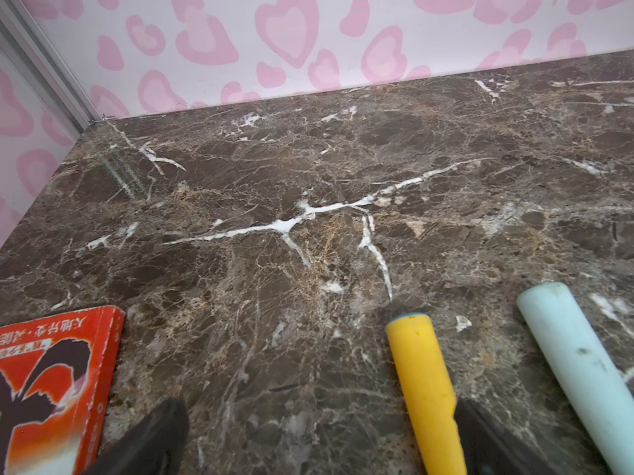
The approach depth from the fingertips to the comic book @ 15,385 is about 5.1 cm.
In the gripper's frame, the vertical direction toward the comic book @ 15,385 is down.
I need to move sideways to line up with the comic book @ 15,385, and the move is 17.4 cm to the left.
